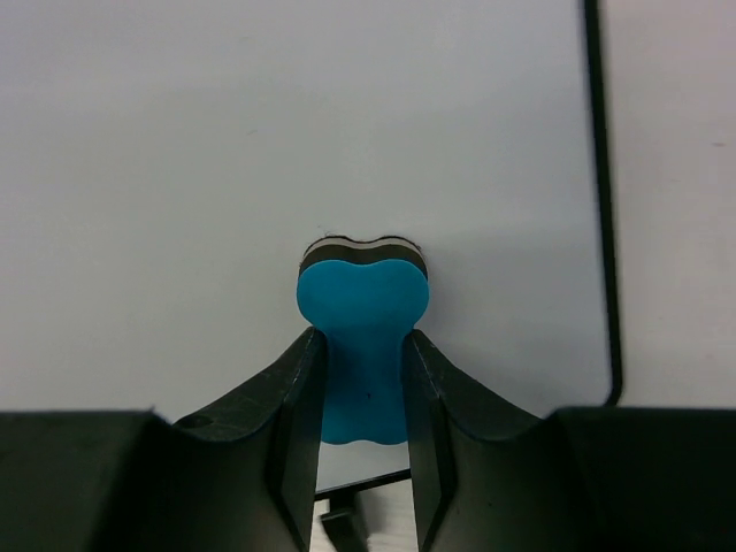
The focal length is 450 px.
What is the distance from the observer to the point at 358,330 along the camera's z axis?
0.441 ft

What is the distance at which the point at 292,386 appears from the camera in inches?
3.66

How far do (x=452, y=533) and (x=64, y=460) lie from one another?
0.058 meters

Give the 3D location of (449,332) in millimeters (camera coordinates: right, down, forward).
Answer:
(31, 22, 169)

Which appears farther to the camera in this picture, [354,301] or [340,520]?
[340,520]

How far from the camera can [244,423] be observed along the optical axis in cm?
7.2

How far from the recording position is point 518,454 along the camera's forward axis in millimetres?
42

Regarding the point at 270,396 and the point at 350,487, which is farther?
the point at 350,487

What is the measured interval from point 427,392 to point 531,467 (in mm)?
51

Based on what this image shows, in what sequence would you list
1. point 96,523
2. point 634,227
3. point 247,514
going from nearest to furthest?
point 96,523
point 247,514
point 634,227

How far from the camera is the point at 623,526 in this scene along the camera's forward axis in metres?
0.029

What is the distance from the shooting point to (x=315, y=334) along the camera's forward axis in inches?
5.29

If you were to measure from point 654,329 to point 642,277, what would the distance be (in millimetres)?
20

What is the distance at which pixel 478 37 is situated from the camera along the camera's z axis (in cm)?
13.7

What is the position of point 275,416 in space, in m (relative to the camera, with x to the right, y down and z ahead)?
(-0.015, 0.024, 0.077)

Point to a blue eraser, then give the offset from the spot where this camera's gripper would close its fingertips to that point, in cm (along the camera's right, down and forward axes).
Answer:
[362,301], offset (0.2, -1.1, -1.8)

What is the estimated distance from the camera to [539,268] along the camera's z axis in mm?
161

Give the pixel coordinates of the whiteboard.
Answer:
(288, 138)

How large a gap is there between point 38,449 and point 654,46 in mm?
173
